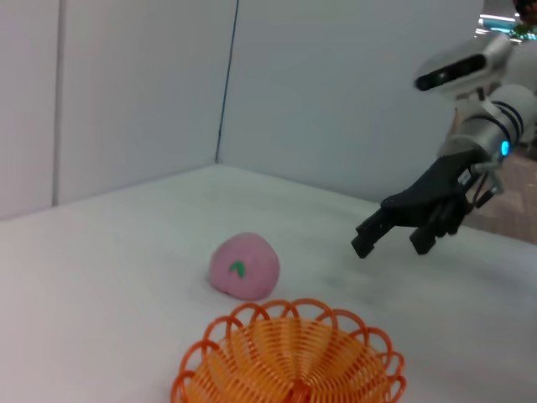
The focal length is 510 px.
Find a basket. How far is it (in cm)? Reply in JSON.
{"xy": [284, 358], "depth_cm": 34.5}
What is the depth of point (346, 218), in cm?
70.4
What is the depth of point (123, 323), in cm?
38.0
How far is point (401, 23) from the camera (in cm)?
72.8
